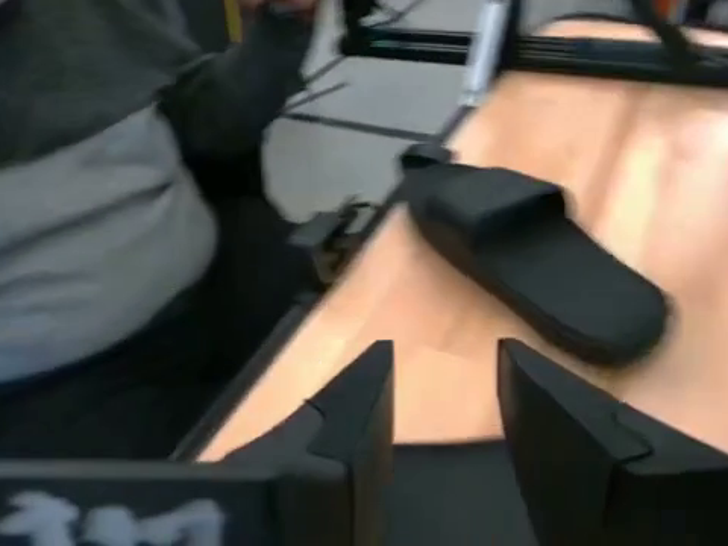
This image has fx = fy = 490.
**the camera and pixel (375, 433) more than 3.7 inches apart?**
No.

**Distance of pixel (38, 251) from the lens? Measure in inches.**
About 18.2 inches from the camera.

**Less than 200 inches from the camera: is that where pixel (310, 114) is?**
Yes.

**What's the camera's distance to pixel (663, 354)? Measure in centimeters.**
Depth: 32.9 centimeters.

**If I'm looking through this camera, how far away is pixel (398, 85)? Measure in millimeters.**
It's 2473 millimeters away.

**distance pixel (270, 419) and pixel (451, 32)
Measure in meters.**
Just about 0.602 meters.

